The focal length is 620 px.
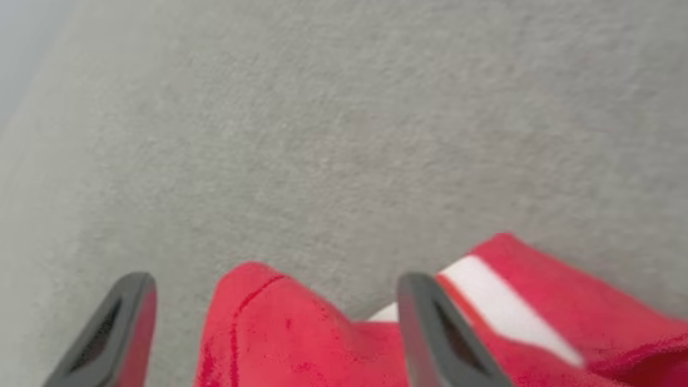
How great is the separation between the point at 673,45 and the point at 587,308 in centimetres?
9.9

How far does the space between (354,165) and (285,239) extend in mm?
41

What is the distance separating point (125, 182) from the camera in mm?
347

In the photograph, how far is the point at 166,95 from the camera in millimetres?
365

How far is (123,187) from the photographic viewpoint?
346 mm

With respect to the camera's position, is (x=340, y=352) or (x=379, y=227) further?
(x=379, y=227)

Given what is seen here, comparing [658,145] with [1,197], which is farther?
[1,197]

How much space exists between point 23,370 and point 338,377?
0.865 feet

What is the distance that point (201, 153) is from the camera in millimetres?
315

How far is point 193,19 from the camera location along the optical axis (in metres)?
0.40

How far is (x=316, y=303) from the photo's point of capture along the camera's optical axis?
161 millimetres

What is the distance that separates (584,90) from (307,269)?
112 mm

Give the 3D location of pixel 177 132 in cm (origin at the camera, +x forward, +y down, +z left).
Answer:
(33.8, -3.5, 9.3)

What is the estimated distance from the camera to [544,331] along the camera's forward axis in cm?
14.0

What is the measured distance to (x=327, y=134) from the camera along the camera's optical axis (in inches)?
10.46

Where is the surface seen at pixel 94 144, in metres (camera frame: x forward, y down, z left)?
(0.397, -0.033, 0.167)

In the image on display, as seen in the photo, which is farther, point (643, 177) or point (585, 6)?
point (585, 6)

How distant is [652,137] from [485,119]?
0.05m

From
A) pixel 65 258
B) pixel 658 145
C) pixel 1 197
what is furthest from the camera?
pixel 1 197

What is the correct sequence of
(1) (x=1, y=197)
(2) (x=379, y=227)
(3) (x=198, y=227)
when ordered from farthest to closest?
(1) (x=1, y=197) > (3) (x=198, y=227) > (2) (x=379, y=227)

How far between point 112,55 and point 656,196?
1.280 ft

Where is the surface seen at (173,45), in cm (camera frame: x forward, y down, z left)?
(39.3, -9.5, 11.0)

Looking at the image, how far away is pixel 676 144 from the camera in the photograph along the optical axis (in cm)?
18.2
